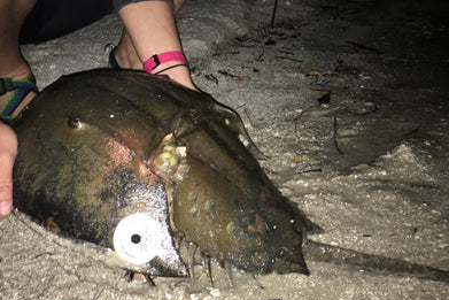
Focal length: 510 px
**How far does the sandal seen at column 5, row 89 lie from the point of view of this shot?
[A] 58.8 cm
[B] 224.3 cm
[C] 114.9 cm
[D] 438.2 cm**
[A]

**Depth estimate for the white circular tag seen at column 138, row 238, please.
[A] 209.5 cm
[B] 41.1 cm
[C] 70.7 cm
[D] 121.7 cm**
[B]

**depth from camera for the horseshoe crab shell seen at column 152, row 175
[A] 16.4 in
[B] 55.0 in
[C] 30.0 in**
[A]

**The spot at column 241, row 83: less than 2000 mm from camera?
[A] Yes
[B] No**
[A]

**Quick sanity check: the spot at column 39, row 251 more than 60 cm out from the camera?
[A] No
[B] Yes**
[A]

